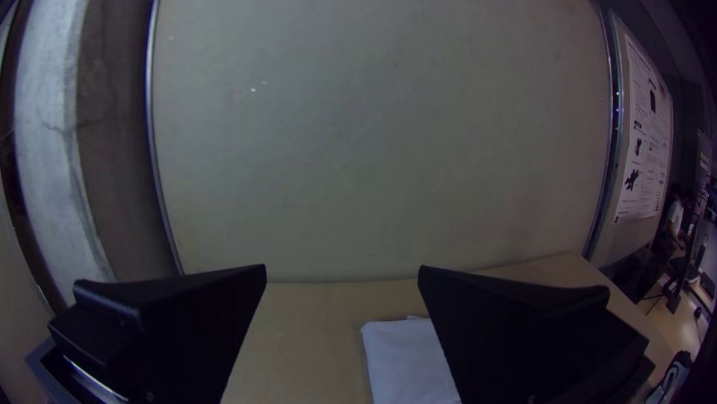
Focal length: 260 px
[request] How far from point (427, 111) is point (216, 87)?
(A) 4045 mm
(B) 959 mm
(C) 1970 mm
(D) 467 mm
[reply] (D) 467 mm
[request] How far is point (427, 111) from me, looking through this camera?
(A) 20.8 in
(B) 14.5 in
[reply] (A) 20.8 in
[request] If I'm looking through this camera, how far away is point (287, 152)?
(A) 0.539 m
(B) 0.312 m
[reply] (A) 0.539 m
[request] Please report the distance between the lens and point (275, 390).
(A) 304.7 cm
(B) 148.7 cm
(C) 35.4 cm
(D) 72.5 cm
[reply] (C) 35.4 cm
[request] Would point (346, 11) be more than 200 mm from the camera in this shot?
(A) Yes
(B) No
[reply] (A) Yes
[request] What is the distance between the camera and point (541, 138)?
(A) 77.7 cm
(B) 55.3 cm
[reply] (B) 55.3 cm
